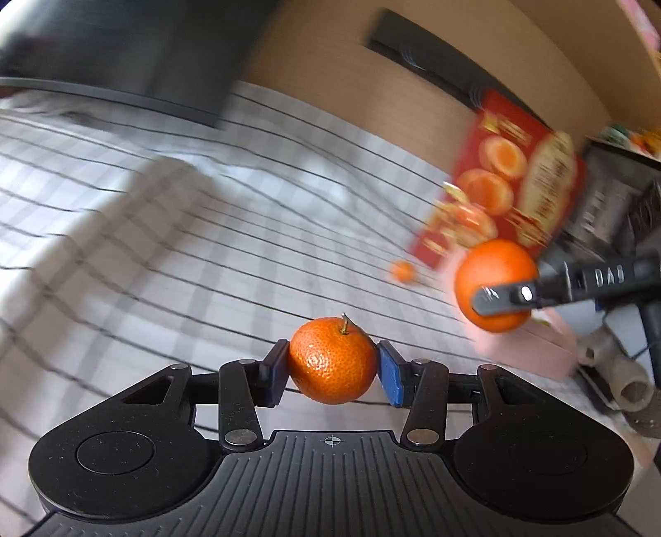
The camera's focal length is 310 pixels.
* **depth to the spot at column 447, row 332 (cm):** 33.9
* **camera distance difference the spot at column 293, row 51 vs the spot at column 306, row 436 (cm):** 35.0
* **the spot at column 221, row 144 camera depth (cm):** 41.5
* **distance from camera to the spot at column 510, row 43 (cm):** 40.4
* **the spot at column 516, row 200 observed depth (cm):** 46.1
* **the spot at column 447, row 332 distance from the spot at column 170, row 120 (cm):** 48.6
